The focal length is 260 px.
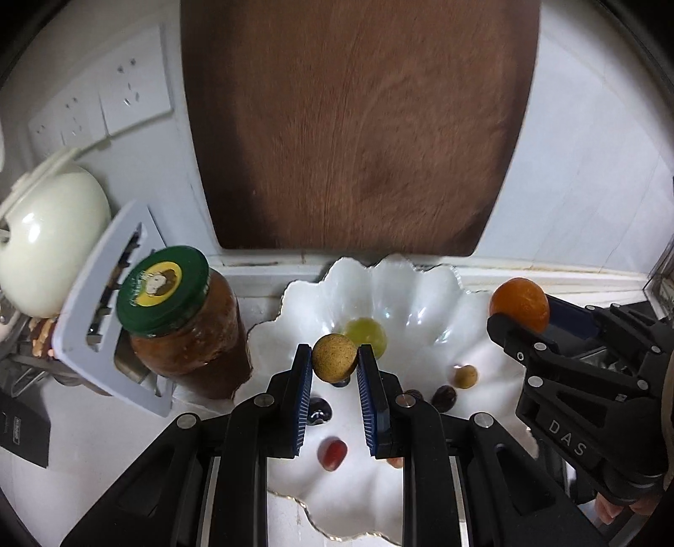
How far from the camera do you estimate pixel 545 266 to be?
31.3cm

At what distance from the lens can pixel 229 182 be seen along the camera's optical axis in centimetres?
19.1

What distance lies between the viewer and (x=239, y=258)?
303mm

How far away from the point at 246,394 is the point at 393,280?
195 millimetres

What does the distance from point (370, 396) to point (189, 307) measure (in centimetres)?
12.8

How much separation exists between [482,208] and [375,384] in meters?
0.202

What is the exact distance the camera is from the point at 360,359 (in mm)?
107

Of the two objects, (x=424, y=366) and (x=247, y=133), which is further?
(x=424, y=366)

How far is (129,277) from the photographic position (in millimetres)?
157

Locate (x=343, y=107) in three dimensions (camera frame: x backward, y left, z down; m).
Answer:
(-0.149, -0.007, -0.124)

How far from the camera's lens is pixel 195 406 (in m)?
0.231

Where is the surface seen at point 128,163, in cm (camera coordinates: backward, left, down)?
(-18.4, 21.4, -12.8)

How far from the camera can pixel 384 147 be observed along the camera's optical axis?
0.172m

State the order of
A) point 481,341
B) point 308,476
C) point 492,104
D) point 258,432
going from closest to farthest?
point 258,432 < point 492,104 < point 308,476 < point 481,341

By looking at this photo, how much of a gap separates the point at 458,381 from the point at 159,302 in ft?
0.916

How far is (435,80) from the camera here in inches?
5.00

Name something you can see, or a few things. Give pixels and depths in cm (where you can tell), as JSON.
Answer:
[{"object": "red grape", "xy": [332, 454], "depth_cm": 19.0}, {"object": "small tan longan", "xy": [334, 356], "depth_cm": 11.0}, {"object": "cream teapot", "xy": [46, 240]}, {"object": "pale blue-grey rack", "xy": [84, 311]}, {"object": "brown wooden board", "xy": [358, 126], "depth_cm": 16.0}, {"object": "mandarin", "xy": [520, 301], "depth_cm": 12.4}]

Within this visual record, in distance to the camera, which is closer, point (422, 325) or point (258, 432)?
point (258, 432)
